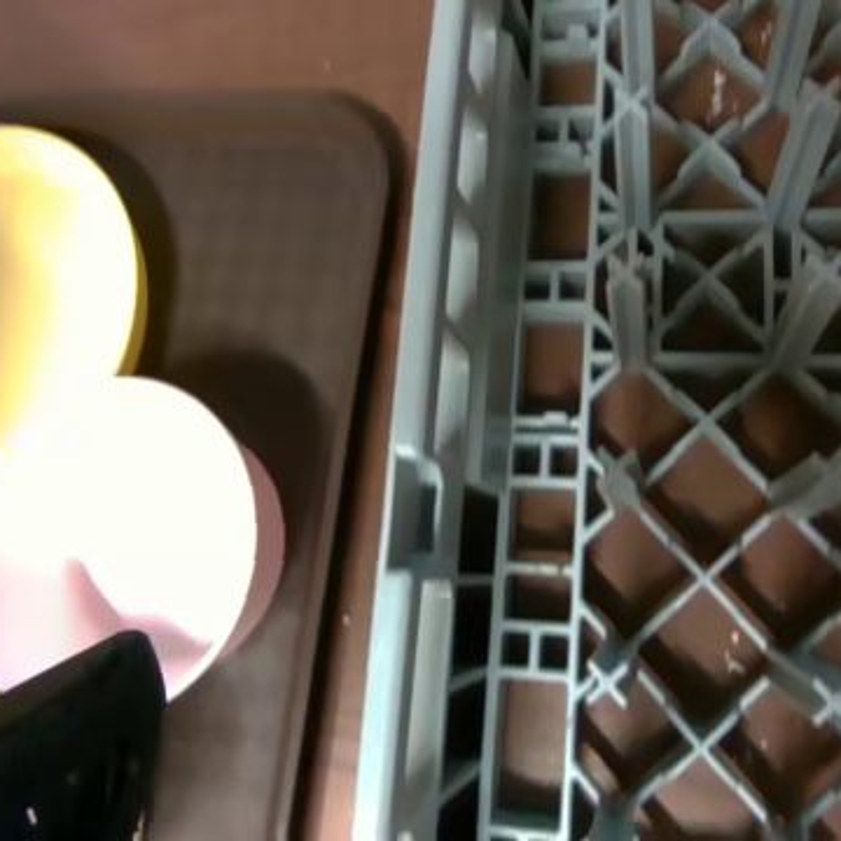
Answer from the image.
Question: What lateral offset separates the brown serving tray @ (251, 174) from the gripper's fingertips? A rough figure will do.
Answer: 12 cm to the left

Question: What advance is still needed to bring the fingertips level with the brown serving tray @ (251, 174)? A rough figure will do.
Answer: About 28 cm

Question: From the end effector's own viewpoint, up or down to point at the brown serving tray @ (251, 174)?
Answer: Up

